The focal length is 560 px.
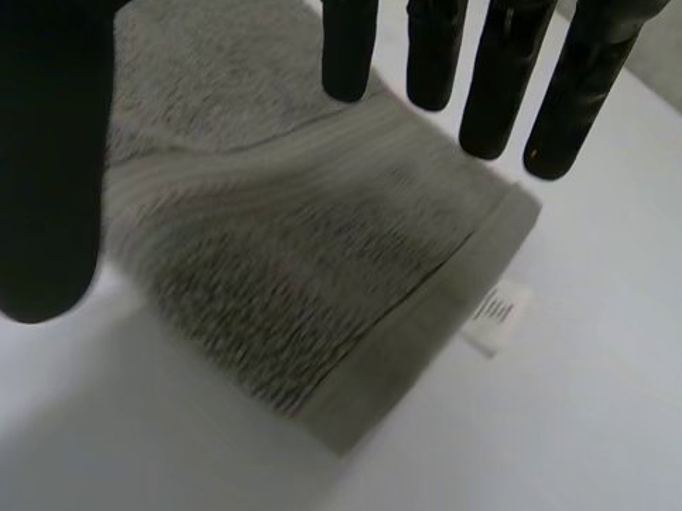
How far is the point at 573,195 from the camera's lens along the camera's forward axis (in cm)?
35.3

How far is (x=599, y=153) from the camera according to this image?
1.378 feet

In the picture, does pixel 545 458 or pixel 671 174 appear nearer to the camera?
pixel 545 458

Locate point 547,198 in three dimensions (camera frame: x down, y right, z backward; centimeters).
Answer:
(-3.4, 12.3, -33.4)

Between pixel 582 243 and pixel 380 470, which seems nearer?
pixel 380 470

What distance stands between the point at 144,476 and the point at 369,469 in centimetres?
6.9

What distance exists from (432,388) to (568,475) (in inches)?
2.48

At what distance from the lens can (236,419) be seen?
0.166 meters

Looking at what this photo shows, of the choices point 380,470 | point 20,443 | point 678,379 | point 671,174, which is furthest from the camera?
point 671,174

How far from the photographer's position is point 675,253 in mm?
366

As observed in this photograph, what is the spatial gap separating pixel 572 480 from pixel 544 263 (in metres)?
0.115

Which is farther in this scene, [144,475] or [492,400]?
[492,400]

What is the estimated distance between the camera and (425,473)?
7.23 inches

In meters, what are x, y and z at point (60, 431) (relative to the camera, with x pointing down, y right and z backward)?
(0.046, -0.074, -0.143)

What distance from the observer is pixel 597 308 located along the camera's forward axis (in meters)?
0.284

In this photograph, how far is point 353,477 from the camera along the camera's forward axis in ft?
0.564

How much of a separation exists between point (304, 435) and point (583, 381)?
13.9 centimetres

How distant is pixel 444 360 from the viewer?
21.7cm

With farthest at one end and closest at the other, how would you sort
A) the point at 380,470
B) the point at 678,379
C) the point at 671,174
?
the point at 671,174, the point at 678,379, the point at 380,470

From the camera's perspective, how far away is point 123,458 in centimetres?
14.6

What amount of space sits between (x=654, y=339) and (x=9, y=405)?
11.45 inches

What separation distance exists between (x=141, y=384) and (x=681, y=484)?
225 millimetres

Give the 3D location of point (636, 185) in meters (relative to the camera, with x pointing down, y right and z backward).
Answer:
(-0.051, 0.217, -0.410)
